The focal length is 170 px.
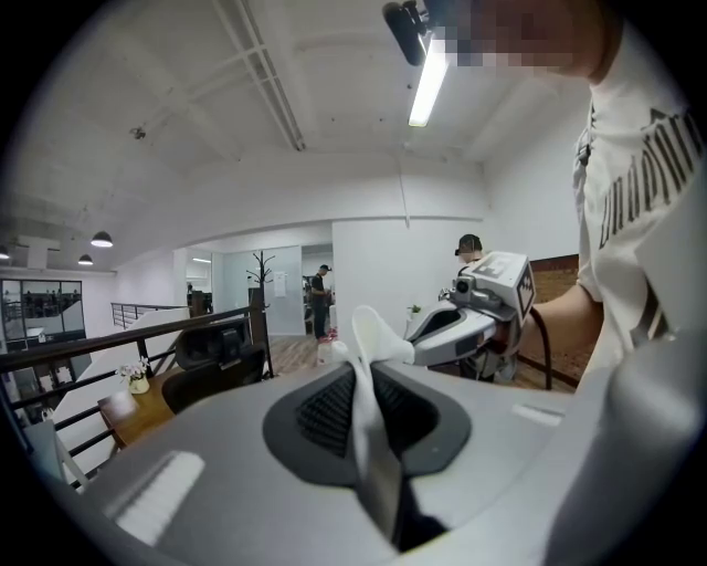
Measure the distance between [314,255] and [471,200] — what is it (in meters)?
4.084

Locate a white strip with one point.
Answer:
[370, 426]

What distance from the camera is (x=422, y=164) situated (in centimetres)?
213.2

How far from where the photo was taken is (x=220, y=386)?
0.451m

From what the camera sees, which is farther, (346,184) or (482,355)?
(346,184)

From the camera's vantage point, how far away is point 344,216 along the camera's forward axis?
7.182ft

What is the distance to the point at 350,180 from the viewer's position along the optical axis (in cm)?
216.4

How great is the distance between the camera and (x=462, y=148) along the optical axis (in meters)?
1.878

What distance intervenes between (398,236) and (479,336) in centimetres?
219.7

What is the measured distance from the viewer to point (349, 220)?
7.213 feet

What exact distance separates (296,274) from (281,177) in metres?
2.544

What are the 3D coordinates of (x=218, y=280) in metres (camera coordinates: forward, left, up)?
(3.962, 3.923, 0.009)

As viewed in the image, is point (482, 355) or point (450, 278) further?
point (450, 278)

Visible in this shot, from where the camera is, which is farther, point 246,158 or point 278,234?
point 278,234

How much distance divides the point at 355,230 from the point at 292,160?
1.538 m

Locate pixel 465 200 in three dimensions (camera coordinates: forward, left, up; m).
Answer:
(2.135, -1.675, 1.223)

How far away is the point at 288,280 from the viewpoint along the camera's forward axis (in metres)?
4.248

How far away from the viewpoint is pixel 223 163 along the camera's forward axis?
2203 mm
